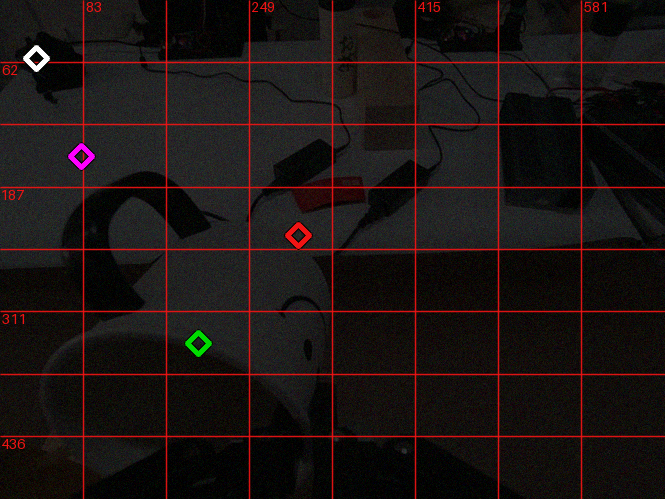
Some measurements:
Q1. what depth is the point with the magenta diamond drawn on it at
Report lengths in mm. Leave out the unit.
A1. 740

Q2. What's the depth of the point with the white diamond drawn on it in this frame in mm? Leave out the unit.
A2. 824

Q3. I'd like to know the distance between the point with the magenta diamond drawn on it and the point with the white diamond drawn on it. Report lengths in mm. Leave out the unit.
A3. 278

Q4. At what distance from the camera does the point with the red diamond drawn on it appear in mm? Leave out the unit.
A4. 621

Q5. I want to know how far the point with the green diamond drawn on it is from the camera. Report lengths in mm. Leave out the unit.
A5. 115

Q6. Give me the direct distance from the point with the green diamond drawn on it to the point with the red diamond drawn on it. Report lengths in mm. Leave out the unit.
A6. 509

